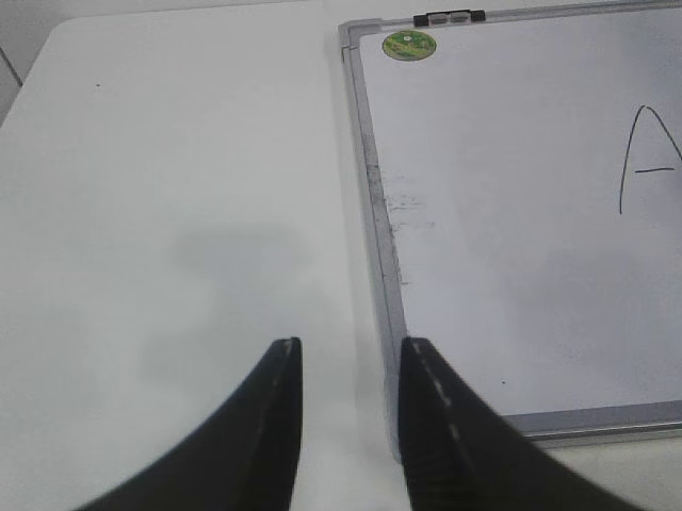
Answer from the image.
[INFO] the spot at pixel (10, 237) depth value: 0.414 m
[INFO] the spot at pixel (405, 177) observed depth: 0.431 m
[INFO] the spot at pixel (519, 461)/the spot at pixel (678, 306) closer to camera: the spot at pixel (519, 461)
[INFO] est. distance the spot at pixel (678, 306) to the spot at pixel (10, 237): 0.482 m
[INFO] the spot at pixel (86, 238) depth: 0.409 m
